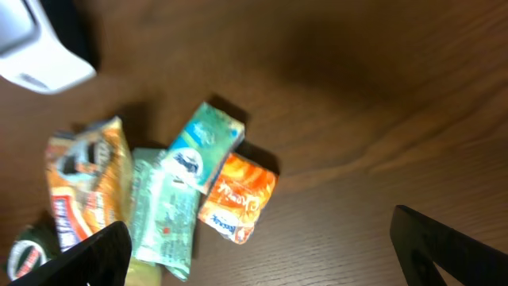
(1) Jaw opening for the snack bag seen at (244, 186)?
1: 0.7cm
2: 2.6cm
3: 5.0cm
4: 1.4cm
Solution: 3
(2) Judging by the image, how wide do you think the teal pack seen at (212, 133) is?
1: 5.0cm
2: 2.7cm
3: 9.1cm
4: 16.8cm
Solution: 1
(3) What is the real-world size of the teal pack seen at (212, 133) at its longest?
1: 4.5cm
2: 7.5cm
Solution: 2
